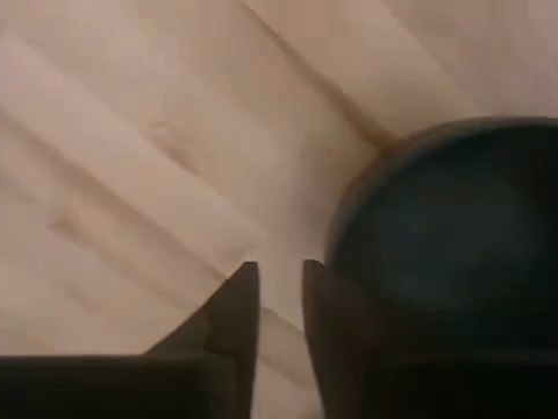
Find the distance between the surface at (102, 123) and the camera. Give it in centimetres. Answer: 21.0
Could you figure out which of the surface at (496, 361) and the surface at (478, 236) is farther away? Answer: surface at (478, 236)
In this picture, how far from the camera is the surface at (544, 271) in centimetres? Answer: 22.7
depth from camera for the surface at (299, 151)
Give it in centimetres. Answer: 22.6
